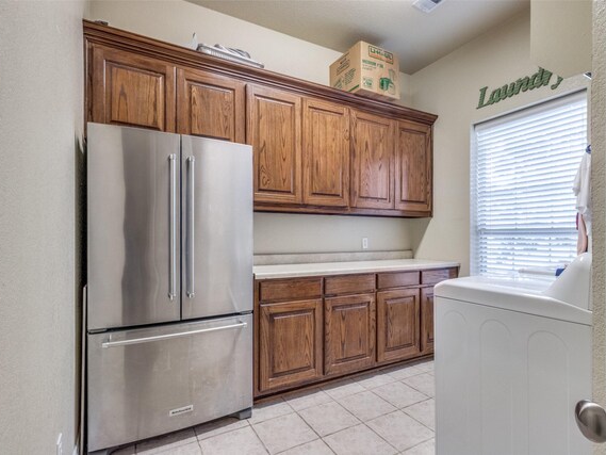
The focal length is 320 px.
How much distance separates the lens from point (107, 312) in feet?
5.74

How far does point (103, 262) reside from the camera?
5.72 ft

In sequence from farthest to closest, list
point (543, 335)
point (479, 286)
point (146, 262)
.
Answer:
point (146, 262), point (479, 286), point (543, 335)

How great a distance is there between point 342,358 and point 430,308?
1.03 m

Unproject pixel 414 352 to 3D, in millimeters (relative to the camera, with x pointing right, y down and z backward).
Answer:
(1027, 1142, -2904)

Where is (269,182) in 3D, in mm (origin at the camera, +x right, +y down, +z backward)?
(-261, -356, -2538)

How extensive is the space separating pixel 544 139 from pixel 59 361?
3355 millimetres

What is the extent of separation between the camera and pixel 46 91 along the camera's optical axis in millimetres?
1118

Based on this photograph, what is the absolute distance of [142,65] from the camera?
6.89ft

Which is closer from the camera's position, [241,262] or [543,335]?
[543,335]

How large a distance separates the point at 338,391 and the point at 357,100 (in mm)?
2484

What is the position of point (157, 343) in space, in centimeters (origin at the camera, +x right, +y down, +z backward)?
(-84, 67, -184)

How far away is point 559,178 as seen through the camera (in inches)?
93.4

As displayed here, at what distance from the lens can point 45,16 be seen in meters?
1.11

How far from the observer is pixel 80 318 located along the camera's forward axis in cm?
173

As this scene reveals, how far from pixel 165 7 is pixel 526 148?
3.16 metres

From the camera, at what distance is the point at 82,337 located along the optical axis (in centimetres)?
172

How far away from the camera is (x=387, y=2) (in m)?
2.55

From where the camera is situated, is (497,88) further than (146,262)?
Yes

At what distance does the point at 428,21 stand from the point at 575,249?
2207 millimetres

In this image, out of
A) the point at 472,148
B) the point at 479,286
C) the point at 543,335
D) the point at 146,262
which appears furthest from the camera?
the point at 472,148

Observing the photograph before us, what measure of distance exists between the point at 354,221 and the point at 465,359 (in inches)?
85.7
